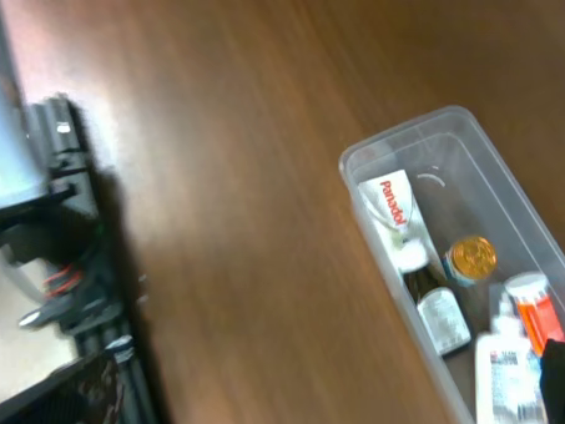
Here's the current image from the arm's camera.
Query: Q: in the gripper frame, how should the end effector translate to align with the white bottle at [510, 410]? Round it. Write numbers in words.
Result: Seven inches to the right; nine inches down
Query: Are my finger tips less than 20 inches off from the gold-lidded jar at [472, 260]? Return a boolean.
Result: True
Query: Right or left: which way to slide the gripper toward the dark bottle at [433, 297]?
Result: Right
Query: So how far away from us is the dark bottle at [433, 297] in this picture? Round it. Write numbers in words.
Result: Fourteen inches
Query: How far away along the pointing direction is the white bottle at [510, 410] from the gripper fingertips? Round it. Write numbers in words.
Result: Seven inches
